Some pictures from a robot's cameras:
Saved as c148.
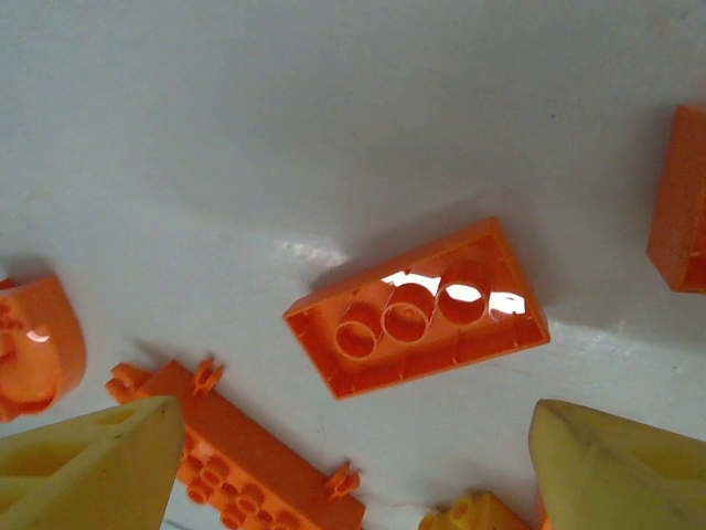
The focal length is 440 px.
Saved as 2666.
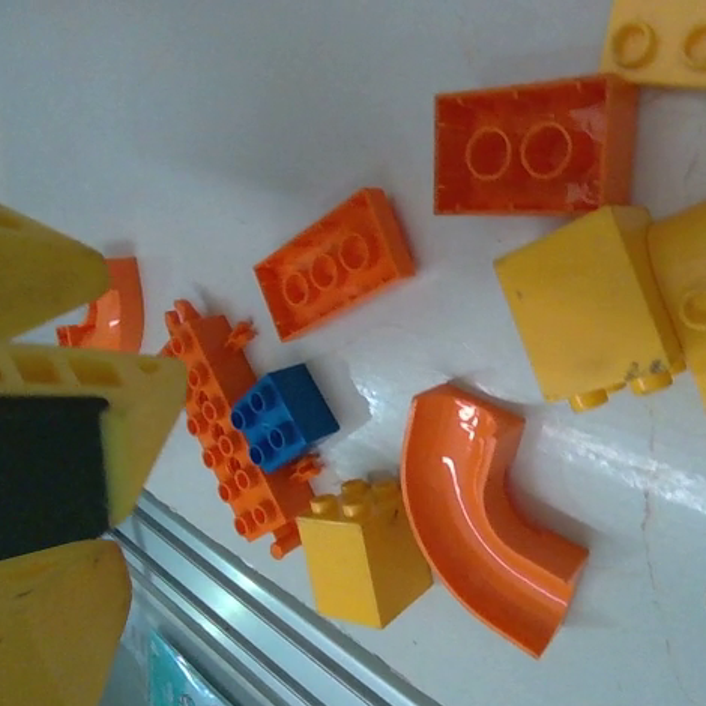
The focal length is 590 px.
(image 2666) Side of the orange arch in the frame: right.
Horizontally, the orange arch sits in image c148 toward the left.
